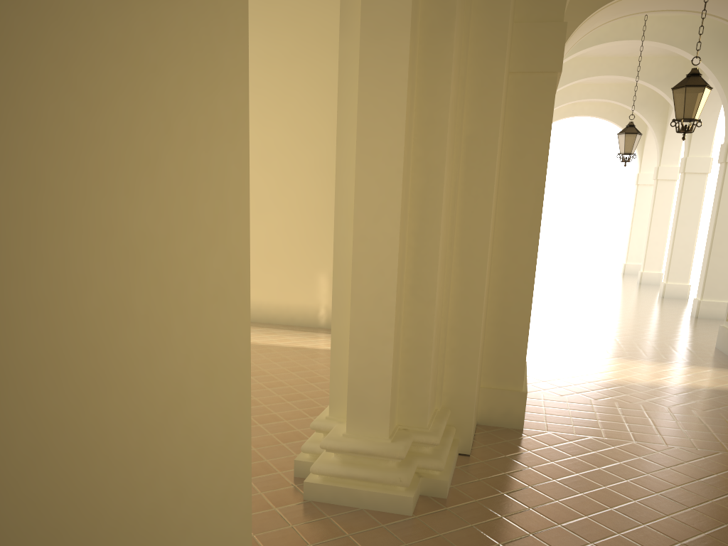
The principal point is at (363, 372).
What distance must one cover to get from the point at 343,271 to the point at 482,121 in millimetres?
1750

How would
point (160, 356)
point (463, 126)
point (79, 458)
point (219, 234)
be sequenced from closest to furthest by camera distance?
point (79, 458)
point (160, 356)
point (219, 234)
point (463, 126)

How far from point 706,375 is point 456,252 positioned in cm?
596

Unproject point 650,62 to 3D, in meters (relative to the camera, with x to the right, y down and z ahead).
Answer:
(7.95, -8.60, 17.30)

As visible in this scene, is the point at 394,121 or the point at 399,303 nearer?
the point at 394,121

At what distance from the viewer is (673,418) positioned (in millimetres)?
7357

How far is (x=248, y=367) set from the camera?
64 centimetres

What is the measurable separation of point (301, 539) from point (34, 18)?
427 centimetres

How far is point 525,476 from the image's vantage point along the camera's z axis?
5.56 m

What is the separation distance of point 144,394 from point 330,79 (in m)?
11.5

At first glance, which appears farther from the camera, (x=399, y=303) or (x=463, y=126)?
(x=463, y=126)

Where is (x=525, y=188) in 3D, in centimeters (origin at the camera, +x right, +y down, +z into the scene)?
(161, -183, 622)

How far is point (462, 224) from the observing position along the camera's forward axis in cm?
548

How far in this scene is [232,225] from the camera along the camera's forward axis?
572mm

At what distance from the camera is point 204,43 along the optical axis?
1.61ft

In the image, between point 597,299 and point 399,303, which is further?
point 597,299

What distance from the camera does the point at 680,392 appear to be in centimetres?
846

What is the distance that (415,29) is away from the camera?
4.35 metres

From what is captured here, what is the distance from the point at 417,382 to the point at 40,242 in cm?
483

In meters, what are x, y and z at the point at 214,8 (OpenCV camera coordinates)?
(-0.12, -0.29, 0.50)

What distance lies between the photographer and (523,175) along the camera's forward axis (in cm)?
619

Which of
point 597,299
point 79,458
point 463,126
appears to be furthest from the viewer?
point 597,299

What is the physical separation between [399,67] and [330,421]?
278cm
